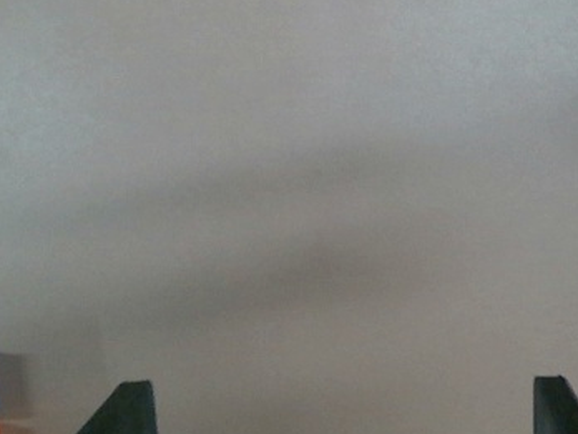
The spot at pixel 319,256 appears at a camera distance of 23 in.
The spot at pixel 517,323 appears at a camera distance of 22 in.
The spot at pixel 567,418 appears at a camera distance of 5 in.
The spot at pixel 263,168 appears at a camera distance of 22 in.
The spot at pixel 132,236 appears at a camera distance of 24 in.
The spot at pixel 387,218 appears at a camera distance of 22 in.
